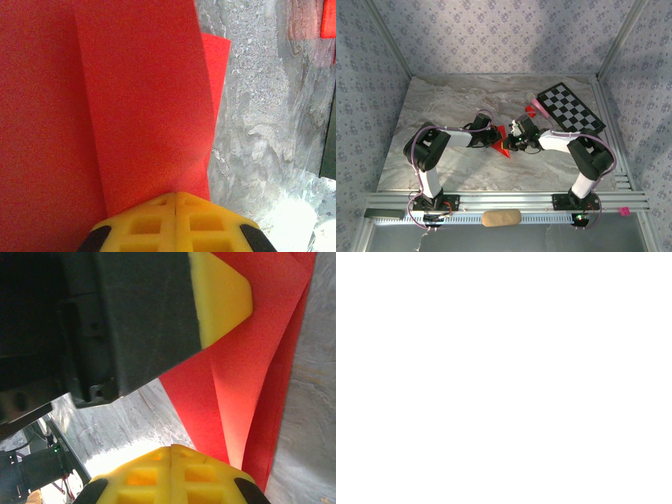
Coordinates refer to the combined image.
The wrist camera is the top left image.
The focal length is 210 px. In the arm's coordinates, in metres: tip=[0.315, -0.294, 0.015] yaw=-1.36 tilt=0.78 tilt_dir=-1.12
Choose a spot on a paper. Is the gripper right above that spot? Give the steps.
Paper: at (142, 105)
Where the gripper would land: (171, 202)
Error right in the image ≈ -0.018 m
Error up in the image ≈ 0.048 m
Image right, in the arm's axes = (cos(yaw), sin(yaw)) = (cos(-1.36), sin(-1.36)) = (0.209, -0.978)
Image up, in the arm's axes = (-sin(yaw), cos(yaw)) = (0.978, 0.209)
Move = error right × image right + error up × image up = -0.018 × (0.209, -0.978) + 0.048 × (0.978, 0.209) = (0.043, 0.028) m
Goal = tip + move = (0.315, -0.294) + (0.043, 0.028) = (0.358, -0.266) m
Length of the move = √(0.043² + 0.028²) = 0.051 m
Lined up (within 0.02 m)? 0.051 ≥ 0.02, so no
